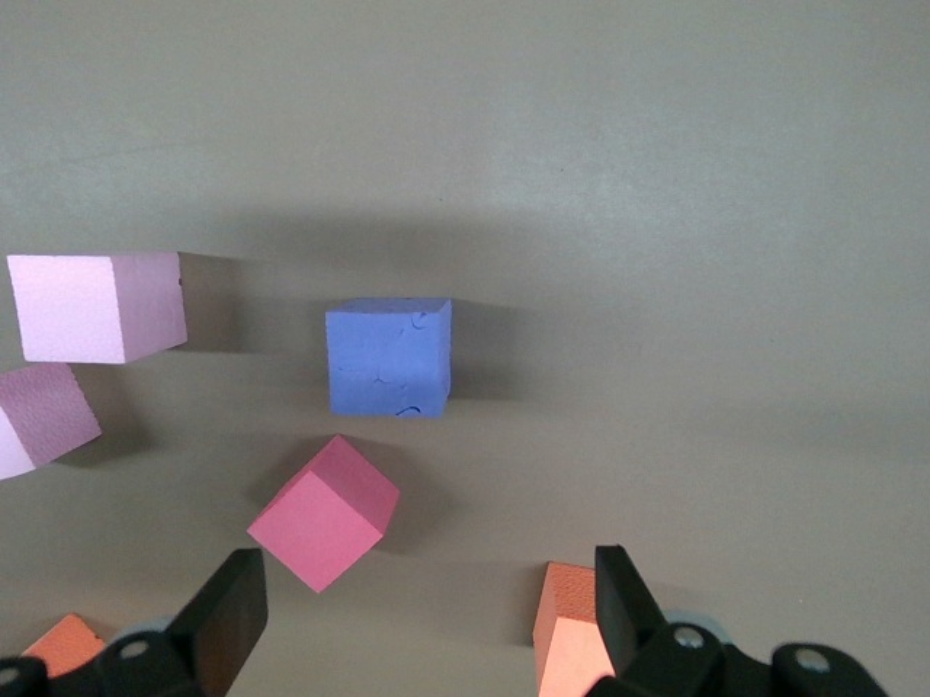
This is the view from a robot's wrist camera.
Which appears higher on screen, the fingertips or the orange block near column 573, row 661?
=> the fingertips
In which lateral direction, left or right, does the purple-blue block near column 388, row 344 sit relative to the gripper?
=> left
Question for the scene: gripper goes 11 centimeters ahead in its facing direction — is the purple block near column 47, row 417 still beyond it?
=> yes
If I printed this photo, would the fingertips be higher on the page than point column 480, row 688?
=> yes
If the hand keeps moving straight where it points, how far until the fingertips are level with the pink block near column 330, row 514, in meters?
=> roughly 0.161 meters
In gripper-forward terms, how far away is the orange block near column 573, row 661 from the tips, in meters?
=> roughly 0.161 meters
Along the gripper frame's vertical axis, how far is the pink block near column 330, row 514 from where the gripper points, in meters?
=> 0.055 meters down
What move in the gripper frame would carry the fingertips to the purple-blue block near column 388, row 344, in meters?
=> 0.031 meters to the left, then 0.046 meters up, then 0.147 meters forward
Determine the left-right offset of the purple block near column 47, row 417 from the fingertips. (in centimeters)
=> 25.3 centimeters to the left
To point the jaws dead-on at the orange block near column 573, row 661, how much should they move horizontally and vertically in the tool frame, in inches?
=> 3.0 inches to the right, then 5.9 inches down
